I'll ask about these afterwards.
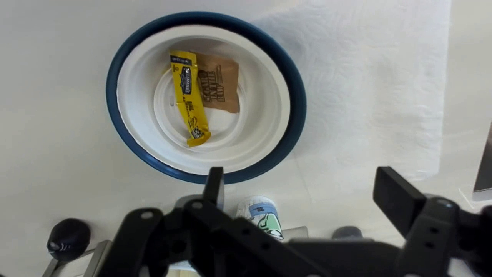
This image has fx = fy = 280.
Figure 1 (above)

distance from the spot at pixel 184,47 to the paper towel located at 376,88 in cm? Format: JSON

{"result_cm": 20.8}

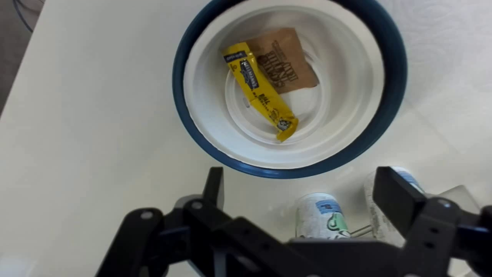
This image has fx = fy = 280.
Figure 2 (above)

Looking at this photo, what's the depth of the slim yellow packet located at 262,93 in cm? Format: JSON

{"result_cm": 24.2}

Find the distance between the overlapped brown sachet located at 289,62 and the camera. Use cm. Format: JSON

{"result_cm": 22.8}

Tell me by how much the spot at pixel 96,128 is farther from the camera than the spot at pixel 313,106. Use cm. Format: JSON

{"result_cm": 7.7}

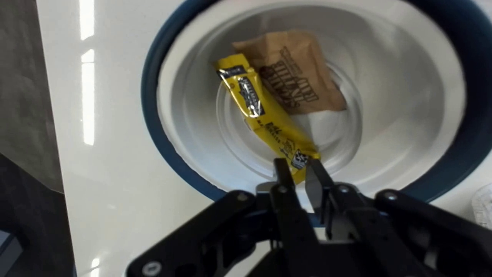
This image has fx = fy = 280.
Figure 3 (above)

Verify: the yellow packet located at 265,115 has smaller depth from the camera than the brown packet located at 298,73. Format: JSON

{"result": false}

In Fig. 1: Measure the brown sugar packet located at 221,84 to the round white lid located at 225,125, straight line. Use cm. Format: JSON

{"result_cm": 5.3}

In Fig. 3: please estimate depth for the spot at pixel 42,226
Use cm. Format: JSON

{"result_cm": 244.3}

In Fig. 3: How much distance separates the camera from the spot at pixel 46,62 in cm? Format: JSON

{"result_cm": 22.6}

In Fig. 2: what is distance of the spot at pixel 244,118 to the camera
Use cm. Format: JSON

{"result_cm": 26.7}

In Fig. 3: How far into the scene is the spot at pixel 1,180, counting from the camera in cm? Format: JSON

{"result_cm": 200.1}

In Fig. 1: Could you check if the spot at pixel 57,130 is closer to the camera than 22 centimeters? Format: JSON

{"result": false}

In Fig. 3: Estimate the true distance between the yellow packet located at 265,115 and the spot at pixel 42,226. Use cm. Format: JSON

{"result_cm": 300.0}

